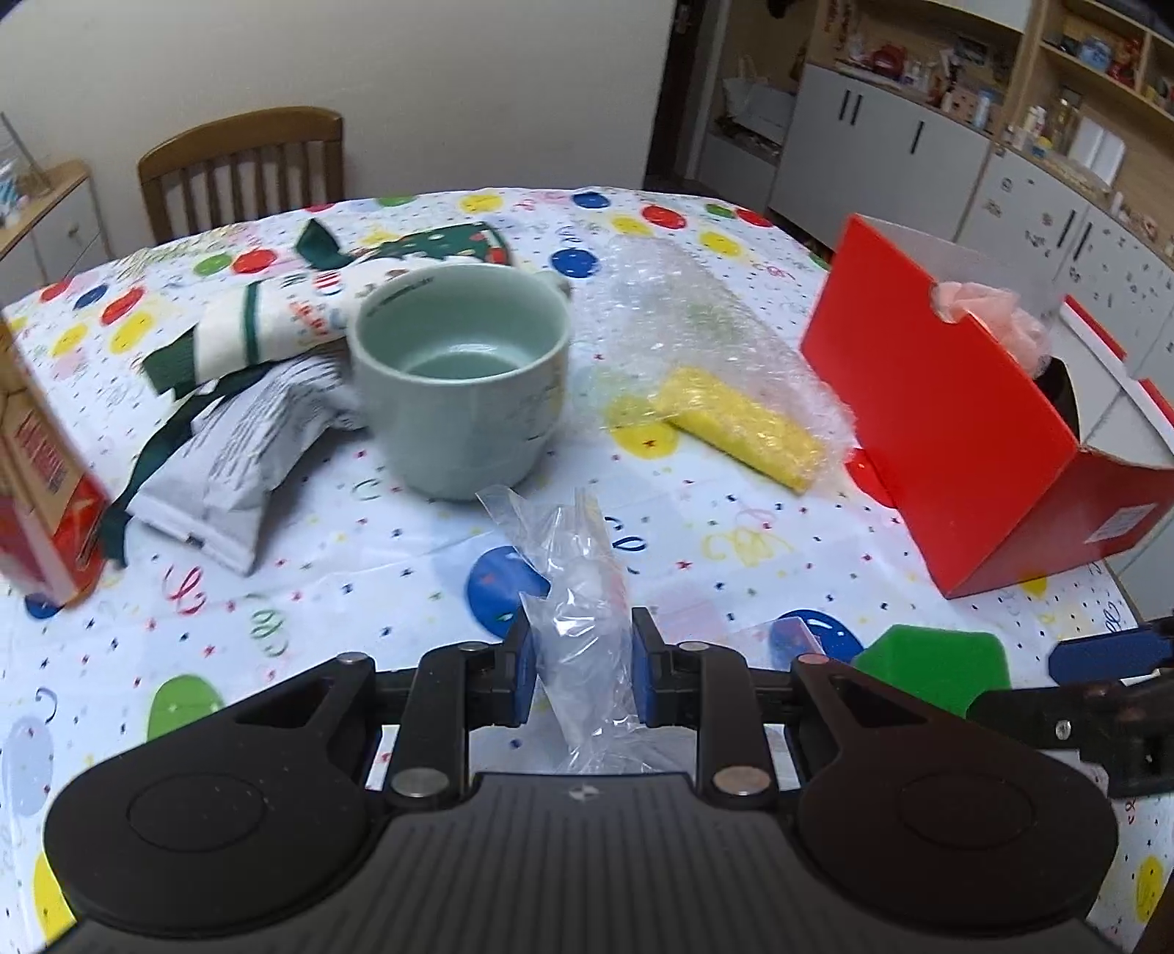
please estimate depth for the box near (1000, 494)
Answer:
About 0.191 meters.
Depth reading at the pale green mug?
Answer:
0.251 meters from the camera.
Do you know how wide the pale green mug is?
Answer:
That'd be about 0.077 meters.
